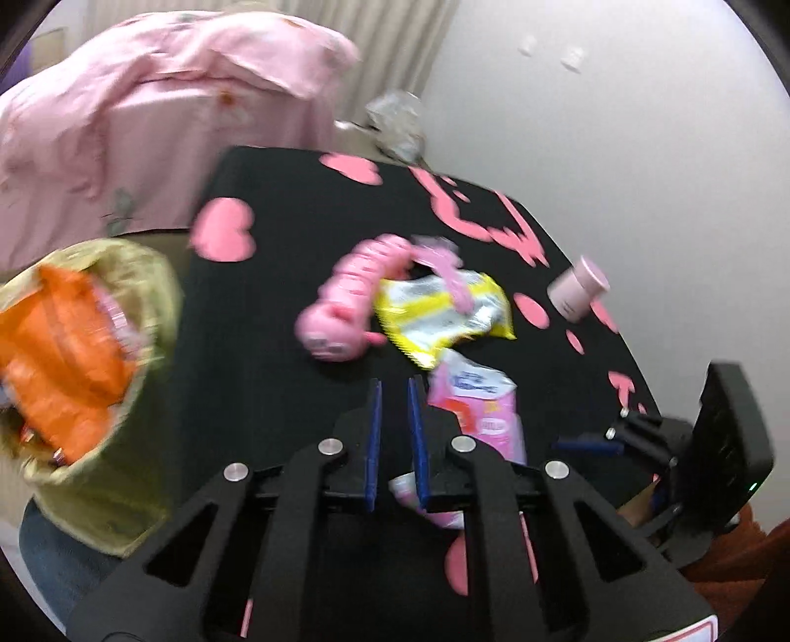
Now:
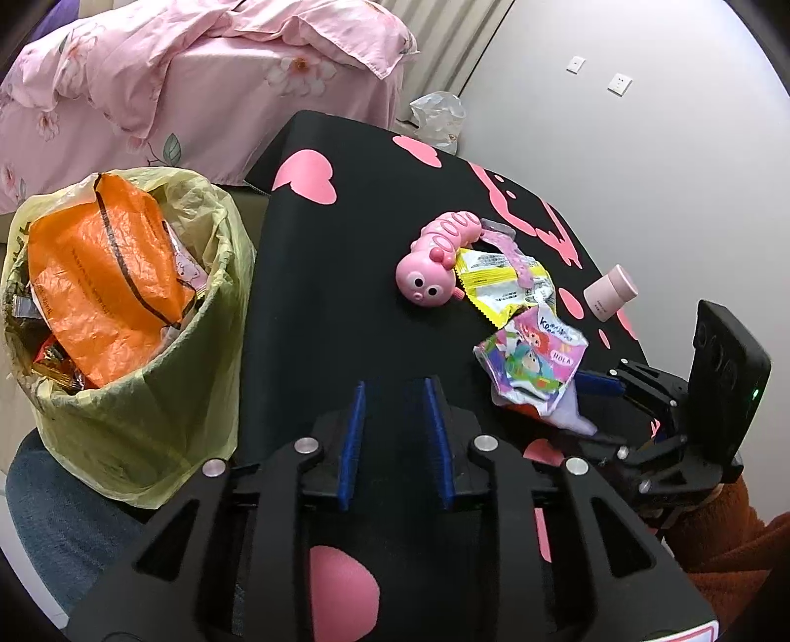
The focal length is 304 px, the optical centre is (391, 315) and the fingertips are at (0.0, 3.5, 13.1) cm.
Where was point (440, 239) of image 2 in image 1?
[349, 280]
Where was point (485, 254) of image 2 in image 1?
[411, 284]
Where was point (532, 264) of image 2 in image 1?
[474, 282]
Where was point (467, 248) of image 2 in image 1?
[394, 278]
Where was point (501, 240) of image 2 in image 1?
[438, 260]
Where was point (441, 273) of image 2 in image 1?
[341, 328]
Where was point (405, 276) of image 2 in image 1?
[306, 336]
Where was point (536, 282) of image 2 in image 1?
[477, 303]
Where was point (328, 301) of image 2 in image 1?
[236, 373]
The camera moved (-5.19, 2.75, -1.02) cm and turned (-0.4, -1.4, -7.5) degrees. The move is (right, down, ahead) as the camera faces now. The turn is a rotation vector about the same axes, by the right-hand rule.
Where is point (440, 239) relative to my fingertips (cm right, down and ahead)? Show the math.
In image 1: (349, 280)
Lens distortion: small
Without the rotation = (349, 280) rotated by (0.4, 1.4, 7.5) degrees = (362, 273)
Parallax in x = 362 - 440 = -78 px
Pixels from centre = 362 - 391 = -29 px
Depth = (focal length × move right - pixels from centre × move ahead) / parallax = (304 × (-5.19) - (-29) × (-1.02)) / (-78) = (-1577.76 - 29.58) / (-78) = -1607.34 / (-78) = 20.6 cm
Right of the camera ≈ 3.4 cm
Down from the camera ≈ -5.3 cm
Offset = (right, down, depth) - fingertips = (3.4, -5.3, 20.6) - (0.0, 3.5, 13.1) = (3.4, -8.8, 7.5) cm
Between the fingers? no
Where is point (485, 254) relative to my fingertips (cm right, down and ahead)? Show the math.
In image 1: (411, 284)
Lens distortion: small
Without the rotation = (411, 284) rotated by (0.4, 1.4, 7.5) degrees = (422, 285)
Parallax in x = 422 - 485 = -63 px
Pixels from centre = 422 - 391 = 31 px
Depth = (focal length × move right - pixels from centre × move ahead) / parallax = (304 × (-5.19) - 31 × (-1.02)) / (-63) = (-1577.76 - (-31.62)) / (-63) = -1546.14 / (-63) = 24.5 cm
Right of the camera ≈ 8.0 cm
Down from the camera ≈ -5.2 cm
Offset = (right, down, depth) - fingertips = (8.0, -5.2, 24.5) - (0.0, 3.5, 13.1) = (8.0, -8.7, 11.4) cm
Between the fingers? no
